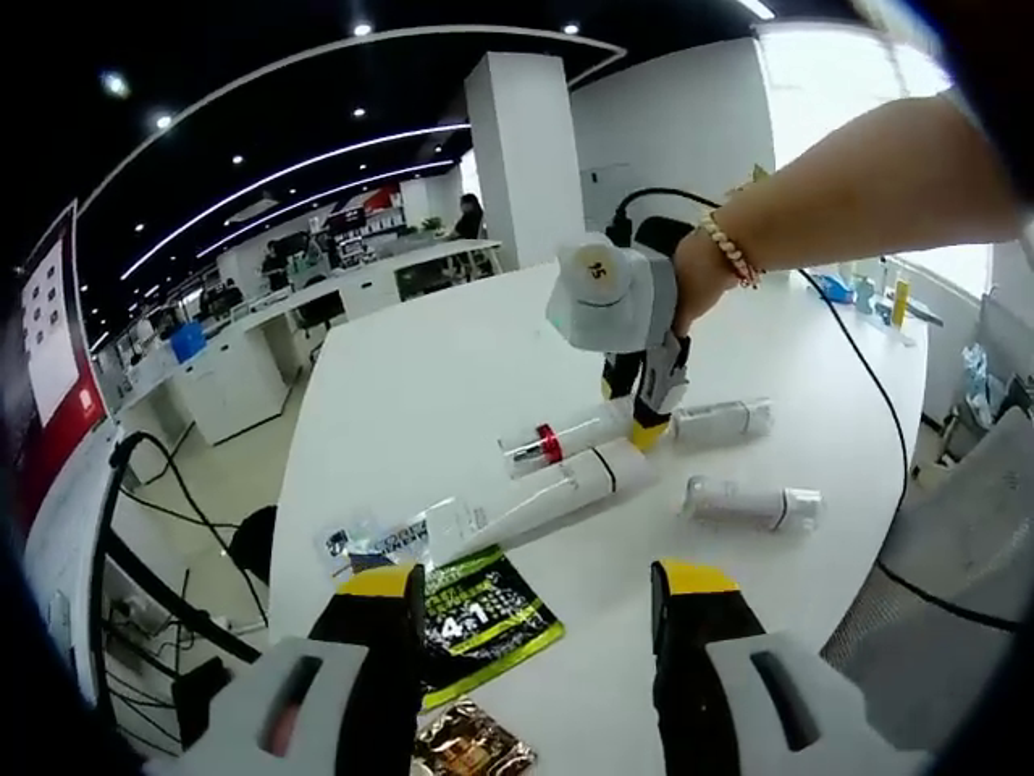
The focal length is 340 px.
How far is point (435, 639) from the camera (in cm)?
18.6
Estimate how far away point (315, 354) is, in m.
2.934
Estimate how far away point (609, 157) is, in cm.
269.0
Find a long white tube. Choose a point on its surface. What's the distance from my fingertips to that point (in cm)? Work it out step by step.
Where the fingertips would meet: pixel (526, 540), depth ≈ 12.4 cm
Long white tube: pixel (461, 529), depth ≈ 26.7 cm
Forward = object depth - fingertip depth = 26.7 - 12.4 = 14.3 cm
Right of the fingertips ≈ -5.7 cm
Down from the fingertips ≈ 4.9 cm
Straight-line distance = √(forward² + right² + down²) = √(14.3² + (-5.7)² + 4.9²) = 16.2 cm
